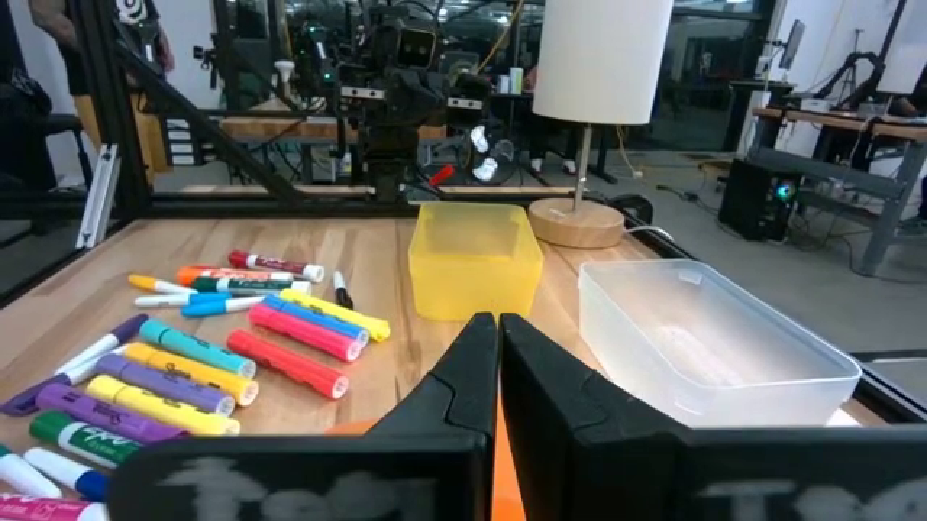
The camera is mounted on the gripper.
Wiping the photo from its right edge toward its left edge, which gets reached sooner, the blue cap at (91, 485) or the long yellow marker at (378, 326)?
The long yellow marker

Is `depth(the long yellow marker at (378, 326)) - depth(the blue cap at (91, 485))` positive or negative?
Positive

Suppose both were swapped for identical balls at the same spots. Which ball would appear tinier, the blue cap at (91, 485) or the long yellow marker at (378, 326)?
The long yellow marker

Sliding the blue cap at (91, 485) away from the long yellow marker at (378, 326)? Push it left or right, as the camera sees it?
Left

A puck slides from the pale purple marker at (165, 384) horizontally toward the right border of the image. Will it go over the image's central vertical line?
Yes

